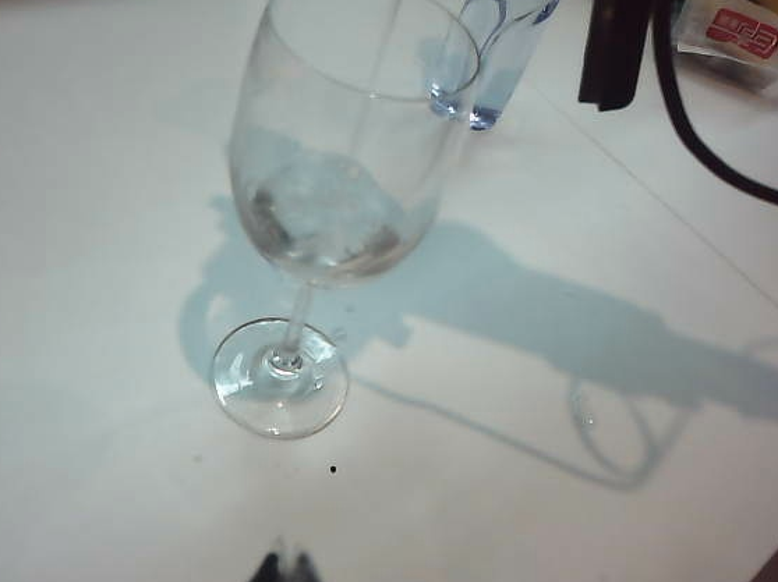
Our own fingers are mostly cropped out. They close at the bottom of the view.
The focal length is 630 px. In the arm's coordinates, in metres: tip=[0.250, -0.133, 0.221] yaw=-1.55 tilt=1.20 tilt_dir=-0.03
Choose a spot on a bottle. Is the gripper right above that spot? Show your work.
Bottle: pixel (505, 20)
Going straight down, the gripper lands: below the picture
Offset right in the picture ≈ 0.127 m
Offset up in the picture ≈ 0.416 m
Picture right, in the arm's axes = (cos(yaw), sin(yaw)) = (cos(-1.55), sin(-1.55)) = (0.021, -1.000)
Picture up, in the arm's axes = (-sin(yaw), cos(yaw)) = (1.000, 0.021)
Move = offset right × picture right + offset up × picture up = 0.127 × (0.021, -1.000) + 0.416 × (1.000, 0.021) = (0.419, -0.118) m
Goal = tip + move = (0.250, -0.133) + (0.419, -0.118) = (0.669, -0.251) m
Length of the move = √(0.419² + (-0.118)²) = 0.435 m
Lined up (within 0.02 m)? 0.435 ≥ 0.02, so no
